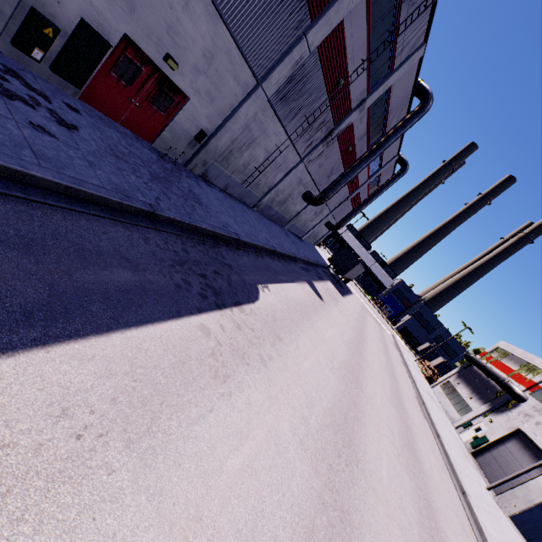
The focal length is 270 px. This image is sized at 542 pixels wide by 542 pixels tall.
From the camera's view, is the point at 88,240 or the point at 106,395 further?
the point at 88,240

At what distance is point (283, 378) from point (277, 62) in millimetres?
12413

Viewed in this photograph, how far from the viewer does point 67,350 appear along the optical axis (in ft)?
11.0

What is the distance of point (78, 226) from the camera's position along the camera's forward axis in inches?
195

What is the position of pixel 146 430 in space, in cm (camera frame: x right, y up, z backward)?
(-159, -203, -344)

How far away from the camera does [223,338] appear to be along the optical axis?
6191 millimetres

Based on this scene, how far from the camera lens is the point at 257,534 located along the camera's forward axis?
145 inches

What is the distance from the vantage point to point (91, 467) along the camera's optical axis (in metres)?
2.76

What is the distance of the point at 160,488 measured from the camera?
10.3 ft

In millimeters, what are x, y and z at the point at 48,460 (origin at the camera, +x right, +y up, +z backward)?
(-2092, -1782, -2551)

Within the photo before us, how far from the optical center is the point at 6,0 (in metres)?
5.80

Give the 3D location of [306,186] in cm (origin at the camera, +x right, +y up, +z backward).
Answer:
(315, 737, -2370)

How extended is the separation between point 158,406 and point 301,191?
2239cm

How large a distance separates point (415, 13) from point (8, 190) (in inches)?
782

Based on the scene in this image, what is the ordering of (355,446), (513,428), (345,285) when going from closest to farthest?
(355,446), (513,428), (345,285)

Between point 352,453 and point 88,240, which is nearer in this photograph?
point 88,240

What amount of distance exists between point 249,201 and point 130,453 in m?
17.9

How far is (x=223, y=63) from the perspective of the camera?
397 inches

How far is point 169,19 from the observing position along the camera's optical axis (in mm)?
8016

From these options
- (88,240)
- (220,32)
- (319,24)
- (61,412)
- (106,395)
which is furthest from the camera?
(319,24)

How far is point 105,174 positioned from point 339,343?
12.6m

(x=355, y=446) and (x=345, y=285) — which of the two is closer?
(x=355, y=446)

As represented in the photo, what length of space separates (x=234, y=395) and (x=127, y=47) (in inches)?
397
